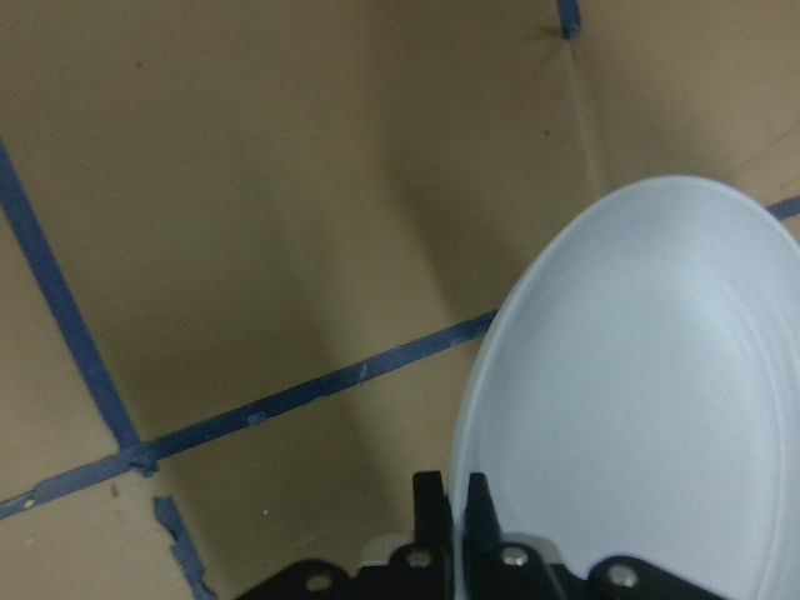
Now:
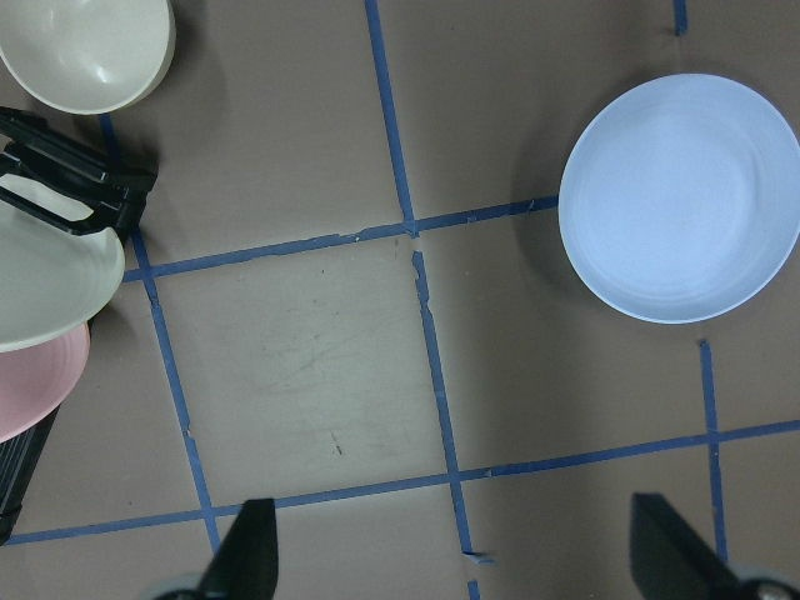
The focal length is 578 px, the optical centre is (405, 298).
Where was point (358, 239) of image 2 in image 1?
[31, 503]
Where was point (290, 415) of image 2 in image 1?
out of view
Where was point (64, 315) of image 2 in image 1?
out of view
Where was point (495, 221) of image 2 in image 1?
[302, 413]
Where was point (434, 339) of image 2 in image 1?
out of view
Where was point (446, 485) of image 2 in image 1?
out of view
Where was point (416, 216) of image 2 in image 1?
[146, 436]
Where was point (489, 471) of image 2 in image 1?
out of view
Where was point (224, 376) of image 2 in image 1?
out of view
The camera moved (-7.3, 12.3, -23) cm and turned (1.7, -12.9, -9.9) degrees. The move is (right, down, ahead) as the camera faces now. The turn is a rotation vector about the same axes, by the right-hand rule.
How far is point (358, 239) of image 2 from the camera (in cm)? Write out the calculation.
Same point in image 1: (31, 503)
Lens distortion: small
Corrected for the turn = (31, 503) rotated by (-1.7, 12.9, 9.9) degrees = (165, 448)
Parallax in y = 448 − 239 = 209 px
Pixels from centre = 448 − 298 = 150 px
Depth = (focal length × move down − pixels from centre × move ahead) ÷ parallax = (578 × 12.3 − 150 × (-23)) ÷ 209 = (7109.4 − (-3450)) ÷ 209 = 10559.4 ÷ 209 = 50.5 cm
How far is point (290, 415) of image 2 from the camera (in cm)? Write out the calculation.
Same point in image 1: out of view, so can't triangulate
Depth ≈ 53.8 cm
